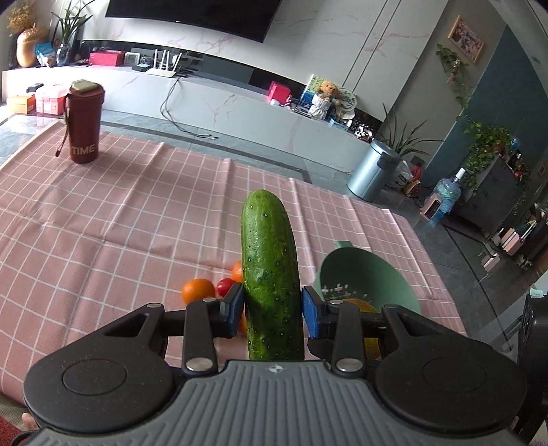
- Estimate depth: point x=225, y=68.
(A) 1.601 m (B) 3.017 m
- A
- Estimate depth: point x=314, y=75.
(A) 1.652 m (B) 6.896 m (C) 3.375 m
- A
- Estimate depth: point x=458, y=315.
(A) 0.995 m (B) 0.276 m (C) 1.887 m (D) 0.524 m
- D
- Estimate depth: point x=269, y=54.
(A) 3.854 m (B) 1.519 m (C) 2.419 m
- B
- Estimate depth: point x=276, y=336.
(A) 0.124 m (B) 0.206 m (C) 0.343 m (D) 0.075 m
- A
